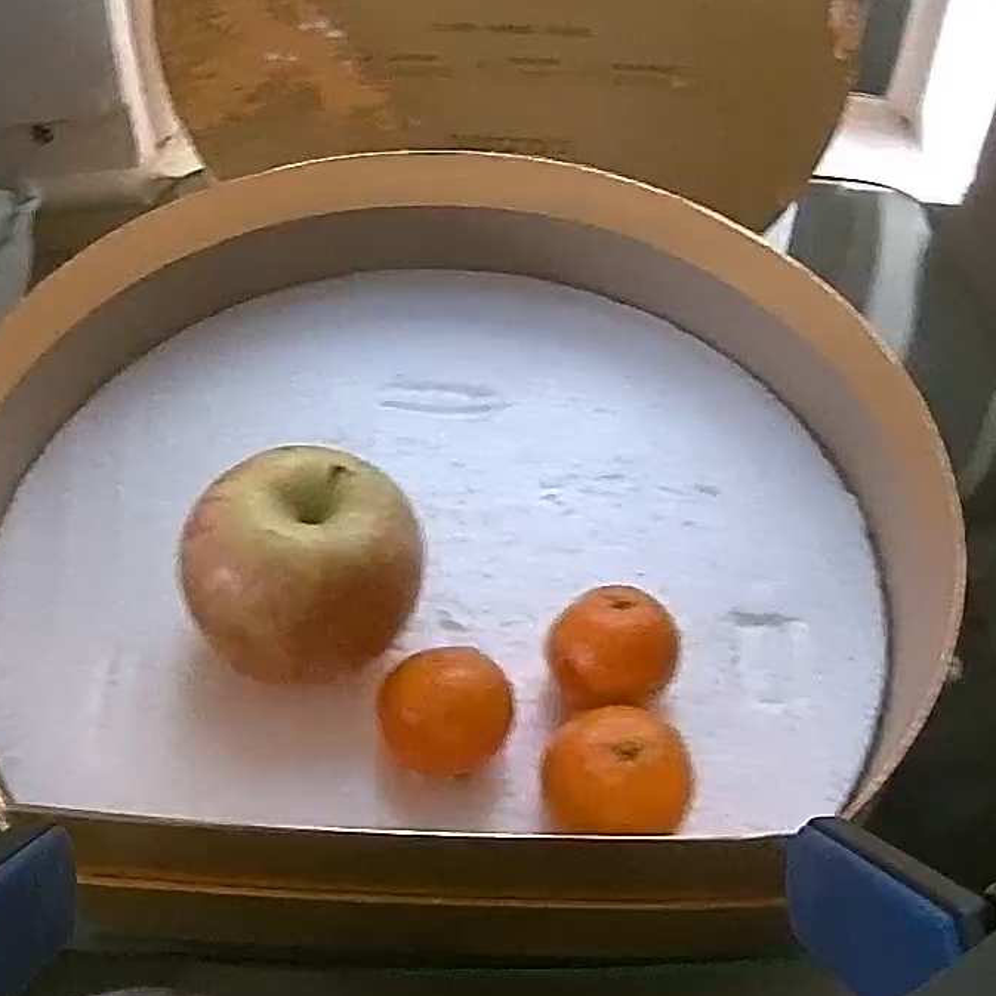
Operator: Measuring x from the photo's centre, increasing to the left, is the yellow-green apple's horizontal error negative or positive?
Robot: positive
Operator: Which way should the yellow-green apple be pushed to move it toward the middle of the photo, right or left?
Robot: right
